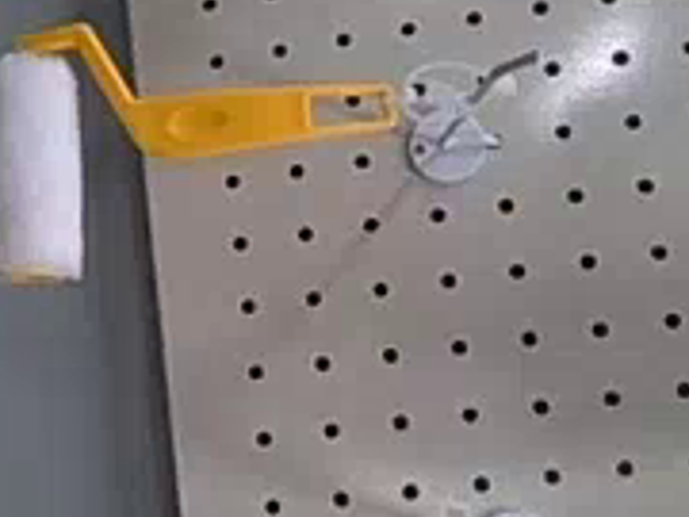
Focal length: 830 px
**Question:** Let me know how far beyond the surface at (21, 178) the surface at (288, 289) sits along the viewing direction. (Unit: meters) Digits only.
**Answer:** 0.090

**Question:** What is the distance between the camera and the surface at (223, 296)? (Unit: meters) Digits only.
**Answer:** 0.366

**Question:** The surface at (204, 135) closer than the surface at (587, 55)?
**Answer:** yes

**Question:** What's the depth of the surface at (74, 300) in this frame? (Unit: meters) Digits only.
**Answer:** 0.390

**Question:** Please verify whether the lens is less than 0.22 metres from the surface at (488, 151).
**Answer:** no

